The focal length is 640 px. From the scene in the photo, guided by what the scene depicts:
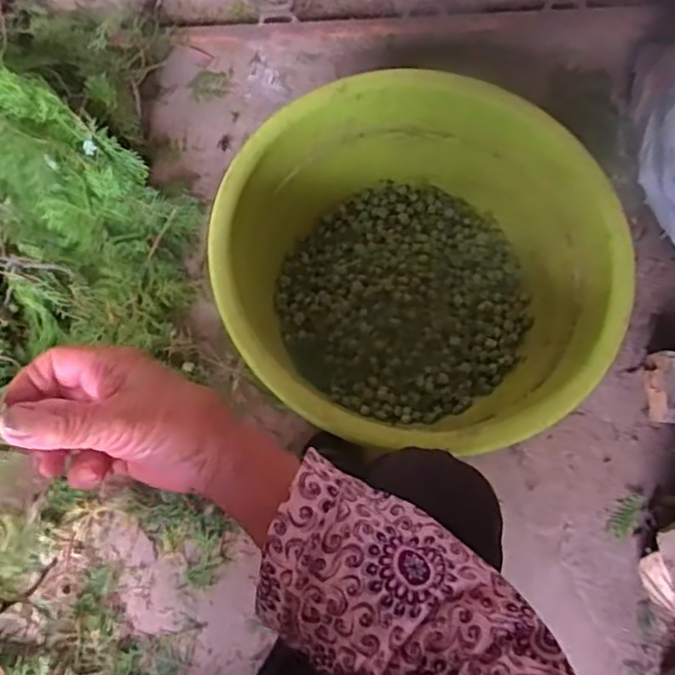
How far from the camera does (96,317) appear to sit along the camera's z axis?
822 mm

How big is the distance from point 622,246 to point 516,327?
0.598 ft

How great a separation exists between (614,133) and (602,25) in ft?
0.52

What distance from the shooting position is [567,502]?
773 mm

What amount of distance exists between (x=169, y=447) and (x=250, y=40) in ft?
2.64

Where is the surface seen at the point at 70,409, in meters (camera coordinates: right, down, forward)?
(-0.130, 0.035, 0.310)

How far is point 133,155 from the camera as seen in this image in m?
0.76

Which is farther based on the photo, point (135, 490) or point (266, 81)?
point (266, 81)

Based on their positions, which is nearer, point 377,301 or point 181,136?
point 377,301

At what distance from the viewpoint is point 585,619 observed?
2.441 ft

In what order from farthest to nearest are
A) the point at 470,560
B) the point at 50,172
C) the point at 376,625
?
the point at 50,172, the point at 470,560, the point at 376,625

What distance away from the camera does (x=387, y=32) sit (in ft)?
3.08

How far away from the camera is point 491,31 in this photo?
95.1 cm

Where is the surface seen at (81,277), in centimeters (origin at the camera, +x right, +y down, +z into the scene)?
(-33.1, -7.8, 82.7)

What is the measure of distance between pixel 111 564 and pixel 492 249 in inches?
24.61

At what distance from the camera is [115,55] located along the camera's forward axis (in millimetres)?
874

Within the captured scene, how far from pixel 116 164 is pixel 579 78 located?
2.306 ft

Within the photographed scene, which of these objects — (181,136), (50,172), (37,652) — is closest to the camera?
(37,652)

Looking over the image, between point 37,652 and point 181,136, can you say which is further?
point 181,136

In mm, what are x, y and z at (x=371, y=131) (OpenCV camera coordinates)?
(43, -260, 809)

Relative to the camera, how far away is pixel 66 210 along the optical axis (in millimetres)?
816

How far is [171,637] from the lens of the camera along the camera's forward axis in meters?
0.73

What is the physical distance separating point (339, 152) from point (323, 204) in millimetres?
78
